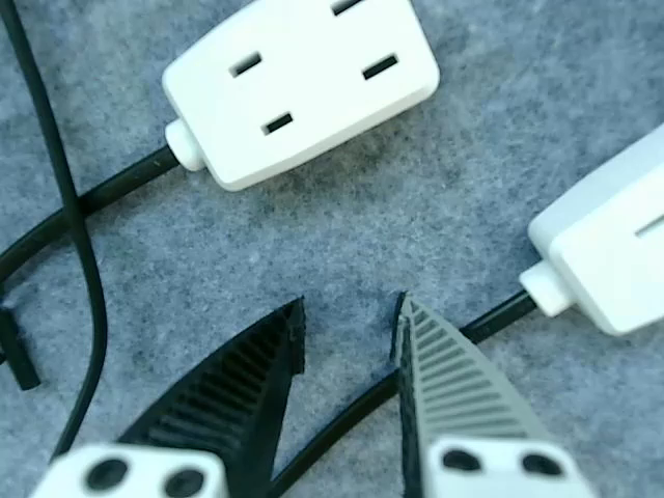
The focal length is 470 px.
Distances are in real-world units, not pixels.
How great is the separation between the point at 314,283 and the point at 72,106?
0.092 meters

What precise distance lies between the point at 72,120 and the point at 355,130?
9.1cm

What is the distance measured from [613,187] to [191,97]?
0.340ft

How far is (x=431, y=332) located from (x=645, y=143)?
0.234 ft

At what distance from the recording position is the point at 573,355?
0.144 metres

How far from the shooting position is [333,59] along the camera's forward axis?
0.109 m

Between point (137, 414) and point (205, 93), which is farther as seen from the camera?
point (137, 414)

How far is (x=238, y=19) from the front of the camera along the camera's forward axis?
0.360ft

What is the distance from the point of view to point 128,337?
0.163 metres

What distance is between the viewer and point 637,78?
123 mm

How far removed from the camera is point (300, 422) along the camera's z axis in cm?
16.3

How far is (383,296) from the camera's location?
14.8 centimetres

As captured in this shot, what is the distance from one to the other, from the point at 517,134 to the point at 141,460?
0.390 ft

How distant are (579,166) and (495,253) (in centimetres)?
3.3

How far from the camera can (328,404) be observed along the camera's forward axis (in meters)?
0.160

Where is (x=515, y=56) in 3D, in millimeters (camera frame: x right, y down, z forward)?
(49, -52, 126)

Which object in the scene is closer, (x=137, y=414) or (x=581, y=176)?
(x=581, y=176)

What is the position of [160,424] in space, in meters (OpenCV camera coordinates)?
(-0.031, 0.031, 0.086)

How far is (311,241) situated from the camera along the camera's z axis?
146 mm

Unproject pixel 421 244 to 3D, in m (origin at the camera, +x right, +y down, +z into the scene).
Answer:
(0.027, -0.002, 0.142)

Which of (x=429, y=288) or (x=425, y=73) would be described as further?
(x=429, y=288)
